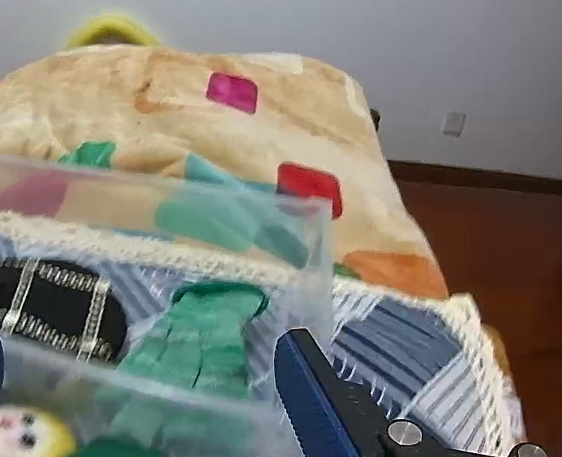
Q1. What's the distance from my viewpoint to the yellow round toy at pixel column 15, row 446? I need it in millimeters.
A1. around 163 millimeters

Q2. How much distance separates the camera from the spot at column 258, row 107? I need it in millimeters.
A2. around 755 millimeters

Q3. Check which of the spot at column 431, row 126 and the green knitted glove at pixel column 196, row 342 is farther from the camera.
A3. the spot at column 431, row 126

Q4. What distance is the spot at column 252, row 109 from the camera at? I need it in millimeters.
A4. around 747 millimeters

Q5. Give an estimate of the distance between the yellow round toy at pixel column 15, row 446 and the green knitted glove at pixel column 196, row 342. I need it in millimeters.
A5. around 103 millimeters

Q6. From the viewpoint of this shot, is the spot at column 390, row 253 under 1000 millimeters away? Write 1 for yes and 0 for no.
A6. 1

